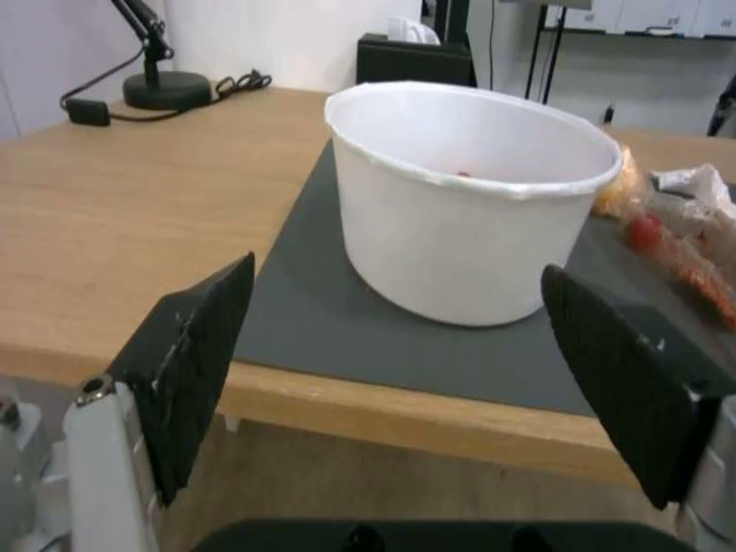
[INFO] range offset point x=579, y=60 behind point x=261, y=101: 187.1 cm
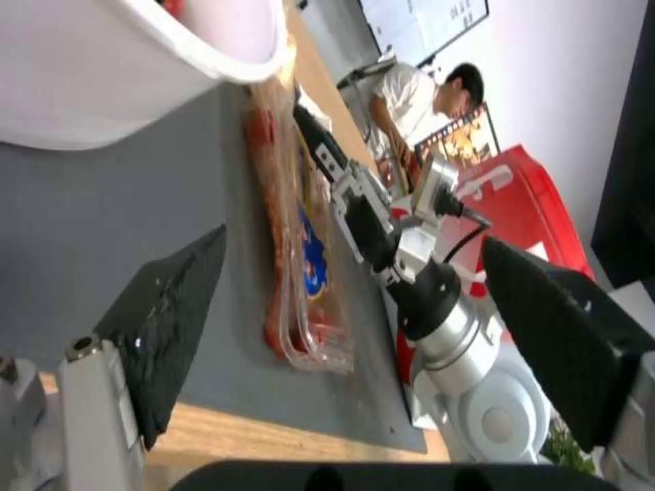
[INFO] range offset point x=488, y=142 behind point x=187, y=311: 148.6 cm
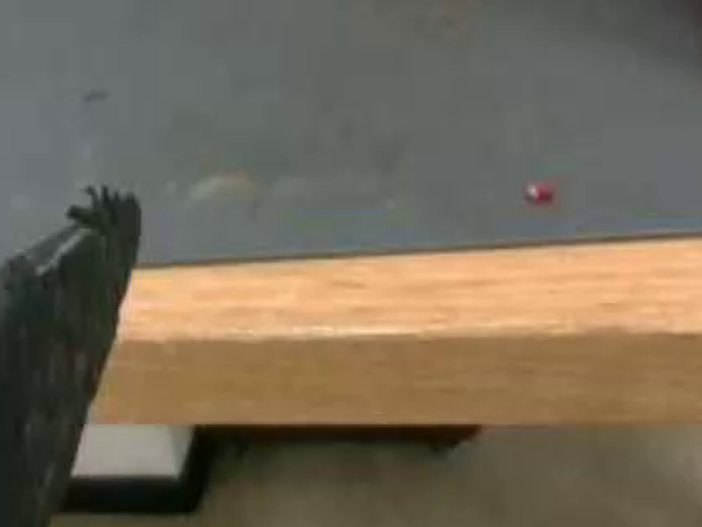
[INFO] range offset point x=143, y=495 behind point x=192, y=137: 96.2 cm
